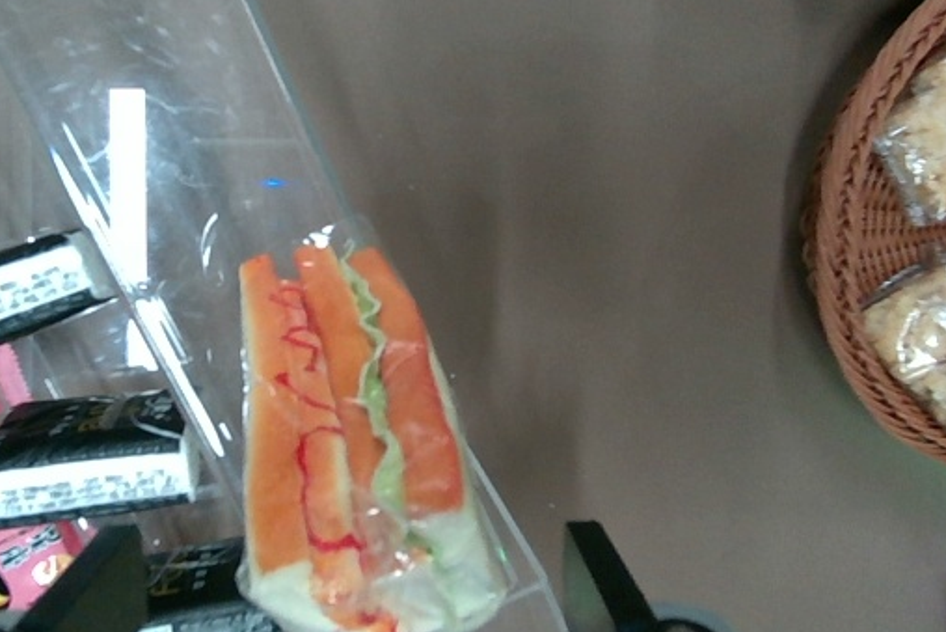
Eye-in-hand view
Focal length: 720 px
To point right at the sandwich at (x=354, y=461), I need to shift 0.1 cm left and 1.4 cm up.
The depth of the sandwich at (x=354, y=461) is 15.6 cm.
